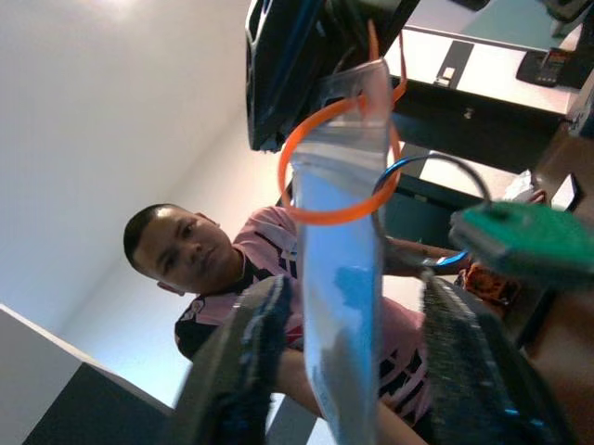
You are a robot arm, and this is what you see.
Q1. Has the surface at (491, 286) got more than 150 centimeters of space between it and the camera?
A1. no

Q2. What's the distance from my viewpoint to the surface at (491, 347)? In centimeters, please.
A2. 8.1 centimeters

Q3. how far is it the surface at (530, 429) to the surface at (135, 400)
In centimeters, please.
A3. 66.9 centimeters

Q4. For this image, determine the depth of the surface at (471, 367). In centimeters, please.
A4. 8.2 centimeters

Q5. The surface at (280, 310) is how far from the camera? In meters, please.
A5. 0.101 meters

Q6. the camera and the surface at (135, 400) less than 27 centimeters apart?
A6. no

